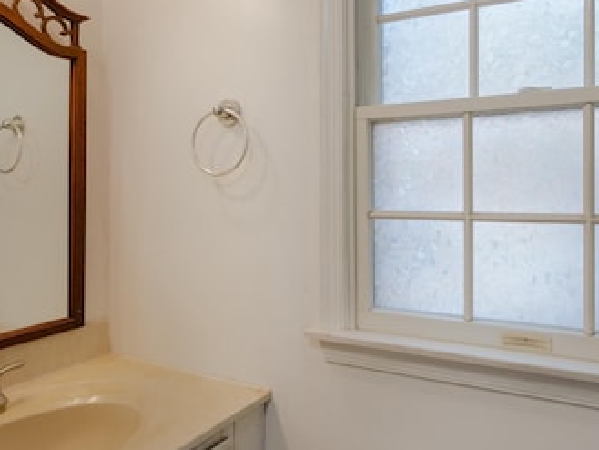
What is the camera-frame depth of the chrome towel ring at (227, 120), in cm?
142.2
